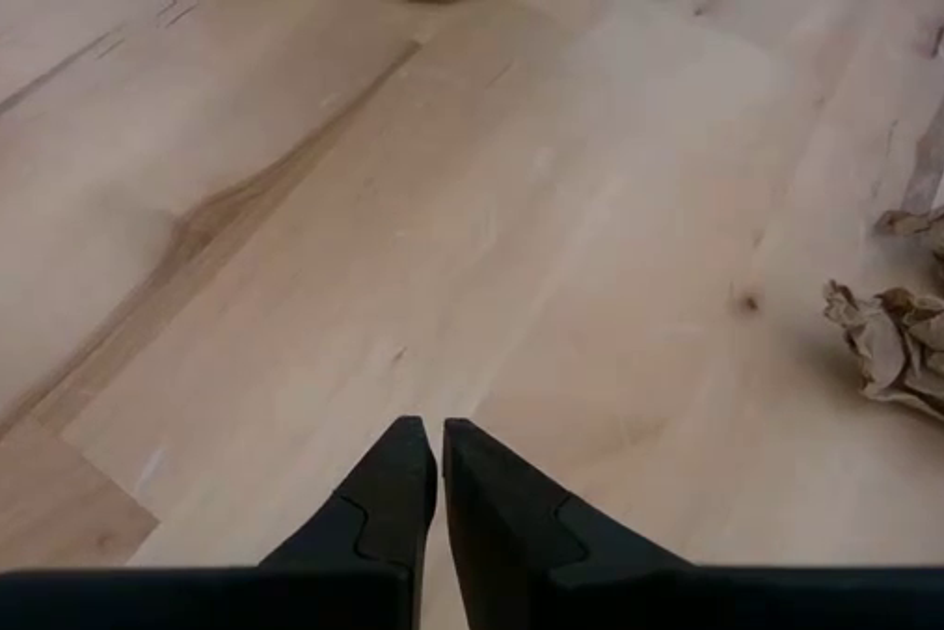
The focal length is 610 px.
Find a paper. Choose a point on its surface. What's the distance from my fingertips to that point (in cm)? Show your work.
Where the fingertips would meet: at (438, 448), depth ≈ 11.0 cm
Paper: at (909, 328), depth ≈ 15.7 cm
Ahead = object depth − fingertip depth = 15.7 − 11.0 = 4.7 cm
Right of the fingertips ≈ 12.9 cm
Down from the fingertips ≈ -2.3 cm
Straight-line distance = √(ahead² + right² + down²) = √(4.7² + 12.9² + (-2.3)²) = 13.9 cm
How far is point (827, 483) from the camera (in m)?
0.156
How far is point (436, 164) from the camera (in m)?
0.191
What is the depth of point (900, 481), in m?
0.158
